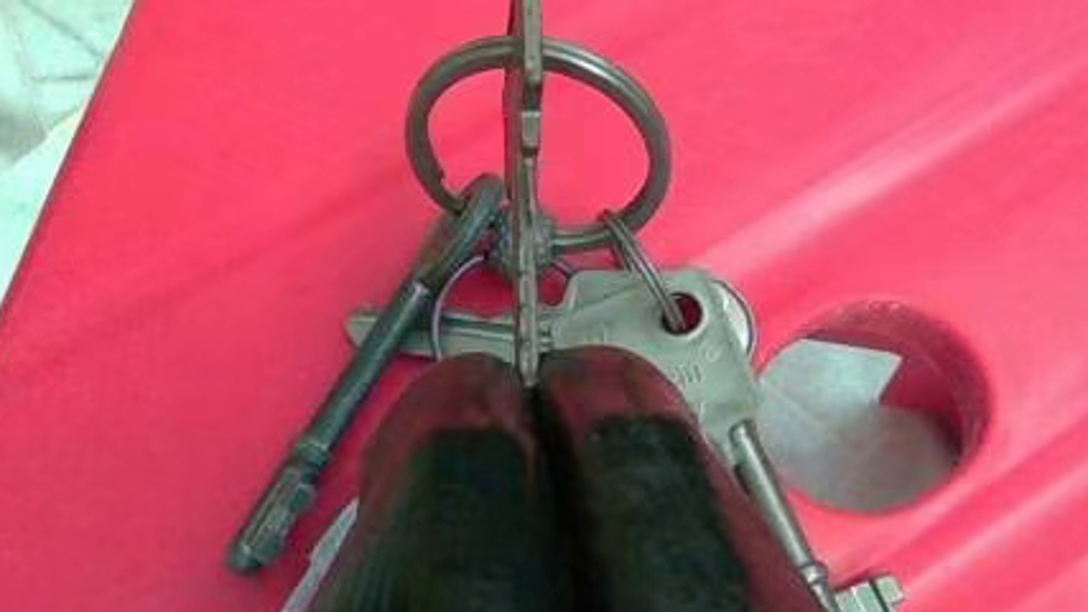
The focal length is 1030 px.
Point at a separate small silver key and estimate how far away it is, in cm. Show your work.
Position in the image: (459, 235)
Edges: (240, 569), (495, 179)
Size in pixels = √((495 - 240)² + (569 - 179)²) = 466 px
Actual size ≈ 6.2 cm
Depth = focal length × actual size / size in pixels = 1030 × 6.2 / 466 = 13.7 cm
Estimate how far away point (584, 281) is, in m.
0.140
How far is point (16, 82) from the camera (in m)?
0.717
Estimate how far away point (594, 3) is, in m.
0.165
